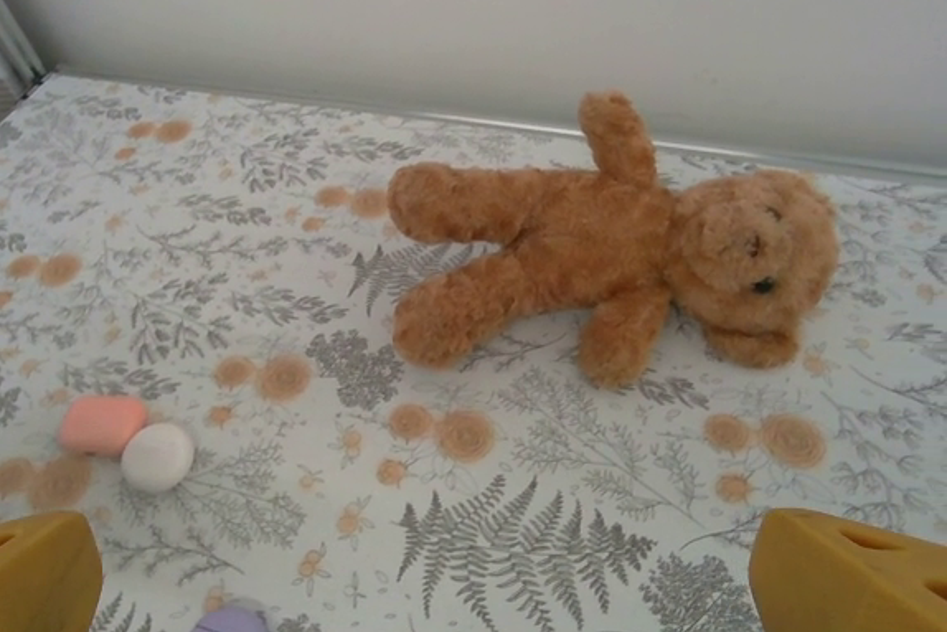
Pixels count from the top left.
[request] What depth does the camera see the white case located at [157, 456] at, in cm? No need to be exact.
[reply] 45
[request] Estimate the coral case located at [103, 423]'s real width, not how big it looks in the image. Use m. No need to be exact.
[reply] 0.06
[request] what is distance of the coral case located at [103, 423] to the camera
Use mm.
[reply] 466
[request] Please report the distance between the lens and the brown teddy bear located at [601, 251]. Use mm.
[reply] 456
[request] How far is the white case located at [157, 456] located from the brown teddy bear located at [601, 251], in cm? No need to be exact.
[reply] 34
